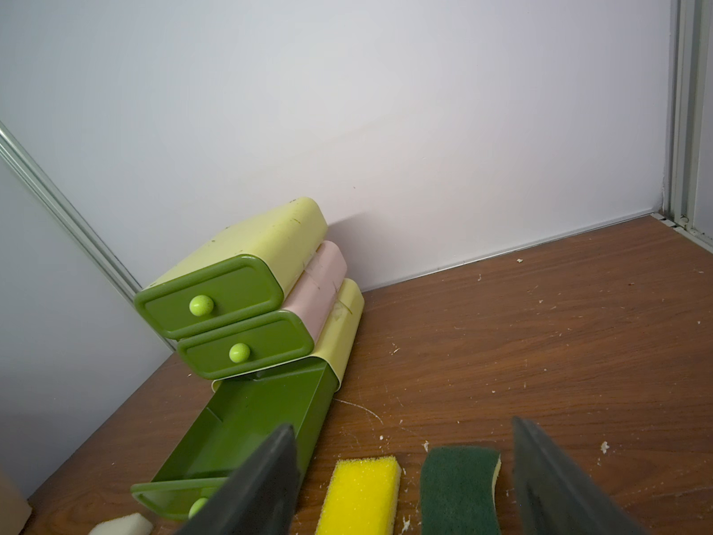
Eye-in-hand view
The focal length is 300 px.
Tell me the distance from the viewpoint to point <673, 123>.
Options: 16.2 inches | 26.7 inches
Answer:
16.2 inches
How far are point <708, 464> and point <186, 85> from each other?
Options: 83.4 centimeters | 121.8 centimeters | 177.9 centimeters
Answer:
83.4 centimeters
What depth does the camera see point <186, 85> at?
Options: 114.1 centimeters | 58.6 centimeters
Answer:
58.6 centimeters
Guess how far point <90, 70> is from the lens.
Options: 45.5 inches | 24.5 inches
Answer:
24.5 inches
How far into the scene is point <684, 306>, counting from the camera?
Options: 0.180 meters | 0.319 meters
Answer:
0.319 meters
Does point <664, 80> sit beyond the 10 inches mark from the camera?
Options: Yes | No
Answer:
Yes
